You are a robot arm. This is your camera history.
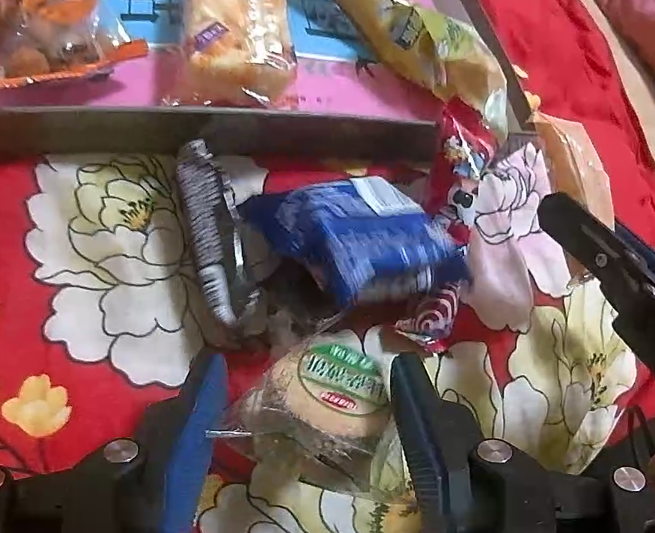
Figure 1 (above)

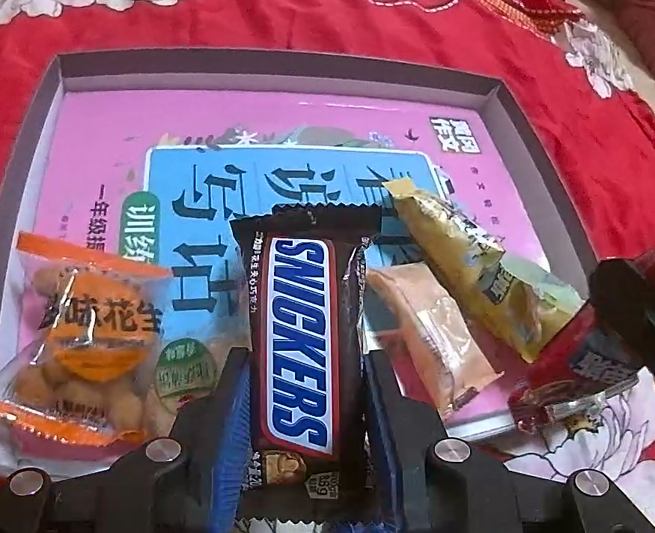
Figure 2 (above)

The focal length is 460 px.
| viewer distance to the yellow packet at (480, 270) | 217 millimeters. |
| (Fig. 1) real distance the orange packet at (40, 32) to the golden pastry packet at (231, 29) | 79 millimeters. |
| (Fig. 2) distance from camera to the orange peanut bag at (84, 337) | 141 millimeters. |
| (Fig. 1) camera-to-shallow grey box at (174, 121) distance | 156 millimeters. |
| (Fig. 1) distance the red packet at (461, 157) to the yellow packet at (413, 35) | 86 millimeters. |
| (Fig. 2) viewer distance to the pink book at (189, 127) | 246 millimeters. |
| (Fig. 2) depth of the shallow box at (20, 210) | 183 millimeters. |
